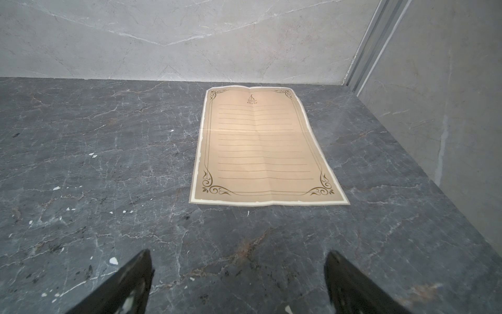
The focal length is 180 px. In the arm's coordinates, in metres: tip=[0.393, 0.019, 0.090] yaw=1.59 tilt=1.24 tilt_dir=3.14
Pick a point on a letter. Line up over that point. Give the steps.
Letter: at (261, 146)
Going straight down, the gripper lands at: (232, 289)
Offset right in the image ≈ 0.039 m
Offset up in the image ≈ 0.168 m
Image right, in the arm's axes = (cos(yaw), sin(yaw)) = (cos(1.59), sin(1.59)) = (-0.019, 1.000)
Image up, in the arm's axes = (-sin(yaw), cos(yaw)) = (-1.000, -0.019)
Move = offset right * image right + offset up * image up = 0.039 * (-0.019, 1.000) + 0.168 * (-1.000, -0.019) = (-0.169, 0.036) m
Goal = tip + move = (0.393, 0.019) + (-0.169, 0.036) = (0.224, 0.055) m
Distance to move = sqrt((-0.169)^2 + 0.036^2) = 0.173 m
Lined up before moving (within 0.02 m)? 0.173 >= 0.02, so no
